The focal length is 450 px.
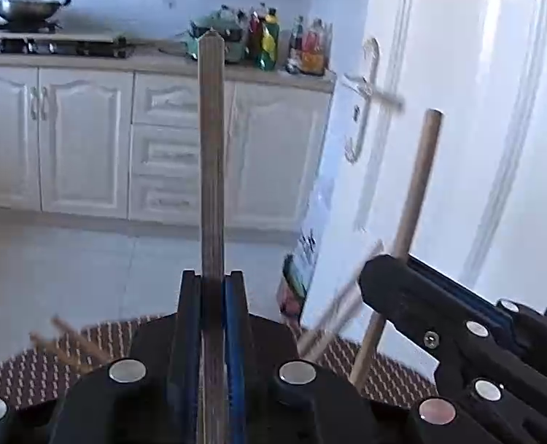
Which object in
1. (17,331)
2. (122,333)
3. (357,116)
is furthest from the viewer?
(17,331)

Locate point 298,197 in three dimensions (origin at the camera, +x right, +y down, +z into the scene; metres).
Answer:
(0.112, -0.109, 2.001)

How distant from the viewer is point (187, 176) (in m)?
1.872

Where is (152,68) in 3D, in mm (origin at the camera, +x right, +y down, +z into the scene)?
(-463, -590, 1631)

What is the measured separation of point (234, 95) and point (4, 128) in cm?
98.4

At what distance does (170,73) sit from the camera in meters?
1.651

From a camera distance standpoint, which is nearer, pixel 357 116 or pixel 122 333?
pixel 122 333

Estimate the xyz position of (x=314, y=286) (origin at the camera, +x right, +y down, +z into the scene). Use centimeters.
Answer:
(9.9, 15.2, 106.4)

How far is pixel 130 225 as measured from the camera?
194.0 centimetres

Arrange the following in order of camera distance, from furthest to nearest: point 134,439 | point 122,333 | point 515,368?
1. point 122,333
2. point 515,368
3. point 134,439

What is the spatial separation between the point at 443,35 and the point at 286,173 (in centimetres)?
133.3

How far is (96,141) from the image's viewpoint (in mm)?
1728

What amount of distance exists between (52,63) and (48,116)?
0.736 ft

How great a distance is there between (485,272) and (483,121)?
20.3cm

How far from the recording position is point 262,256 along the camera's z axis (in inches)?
77.09

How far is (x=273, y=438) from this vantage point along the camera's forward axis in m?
0.071

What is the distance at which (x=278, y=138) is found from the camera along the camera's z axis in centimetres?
185.3

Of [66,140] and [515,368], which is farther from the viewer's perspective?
[66,140]

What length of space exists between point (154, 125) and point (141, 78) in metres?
0.199

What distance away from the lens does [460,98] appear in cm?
60.2

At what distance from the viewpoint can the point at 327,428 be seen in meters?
0.069

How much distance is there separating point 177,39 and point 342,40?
831mm

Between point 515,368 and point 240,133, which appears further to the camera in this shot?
point 240,133
